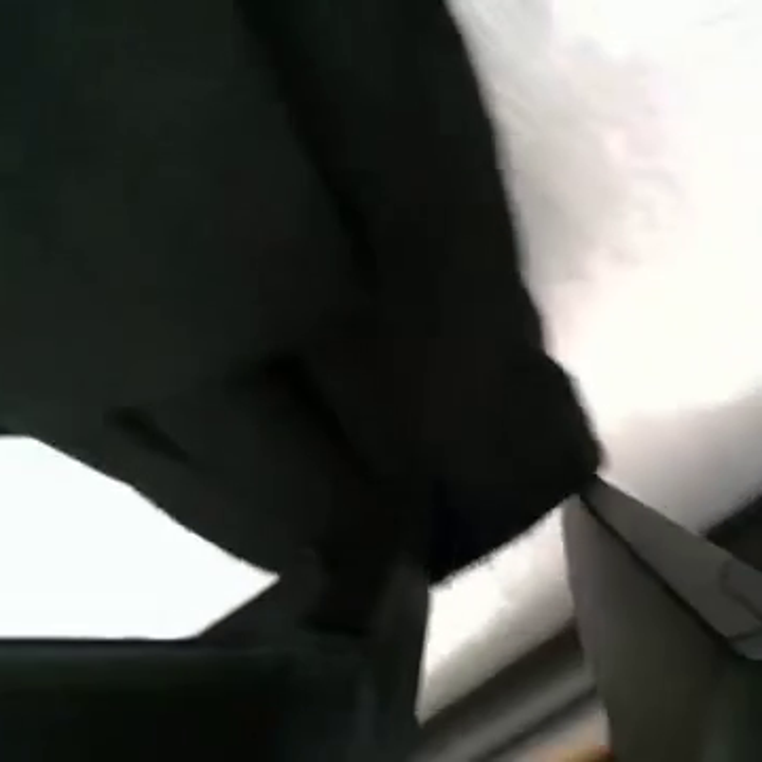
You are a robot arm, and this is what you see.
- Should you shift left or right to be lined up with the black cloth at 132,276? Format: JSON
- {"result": "left"}
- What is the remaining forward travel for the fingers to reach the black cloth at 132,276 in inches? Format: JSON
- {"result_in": 1.5}
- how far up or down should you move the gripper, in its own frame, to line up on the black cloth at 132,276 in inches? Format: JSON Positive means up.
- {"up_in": 1.1}
